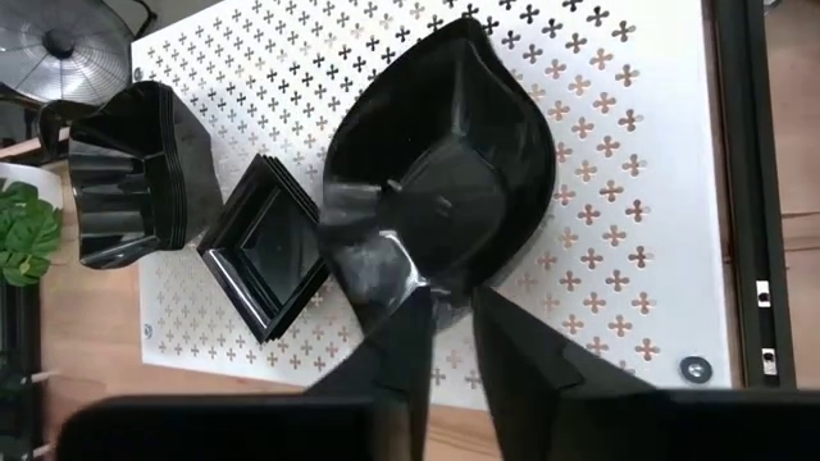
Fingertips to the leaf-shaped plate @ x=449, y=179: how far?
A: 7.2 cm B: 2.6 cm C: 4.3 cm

C

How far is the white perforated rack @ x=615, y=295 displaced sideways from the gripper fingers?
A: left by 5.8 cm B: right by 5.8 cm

B

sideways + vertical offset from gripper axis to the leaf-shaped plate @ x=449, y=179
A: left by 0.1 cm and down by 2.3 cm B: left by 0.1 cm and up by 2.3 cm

B

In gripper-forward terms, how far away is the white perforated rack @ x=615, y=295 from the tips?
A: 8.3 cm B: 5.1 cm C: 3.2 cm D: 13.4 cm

C

